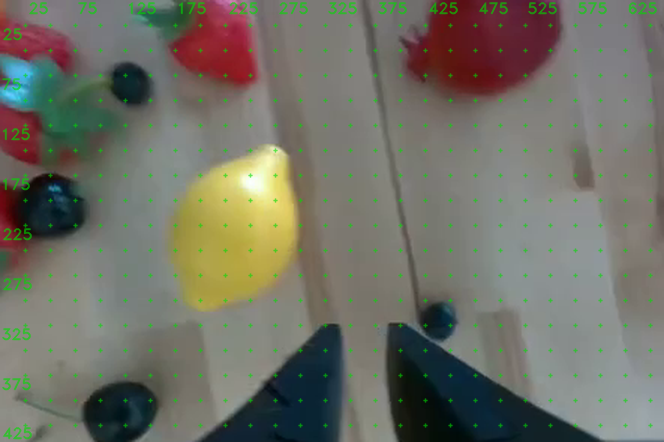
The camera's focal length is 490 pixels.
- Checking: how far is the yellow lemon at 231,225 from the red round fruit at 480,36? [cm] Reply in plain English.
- Estimated: 10.8 cm.
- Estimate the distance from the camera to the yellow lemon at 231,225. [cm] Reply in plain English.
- Somewhere near 16.0 cm.
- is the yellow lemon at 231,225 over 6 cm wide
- No
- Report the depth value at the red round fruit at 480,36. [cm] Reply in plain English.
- Around 16.9 cm.
